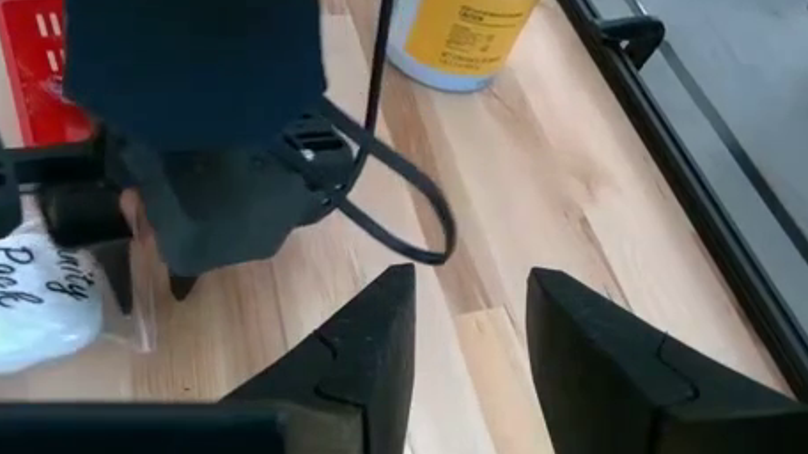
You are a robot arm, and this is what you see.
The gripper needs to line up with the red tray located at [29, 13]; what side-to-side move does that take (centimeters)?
Left 23.1 centimeters
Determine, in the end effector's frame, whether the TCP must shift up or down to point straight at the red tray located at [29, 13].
Up
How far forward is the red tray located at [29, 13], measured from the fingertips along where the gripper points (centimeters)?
Approx. 24.2 centimeters
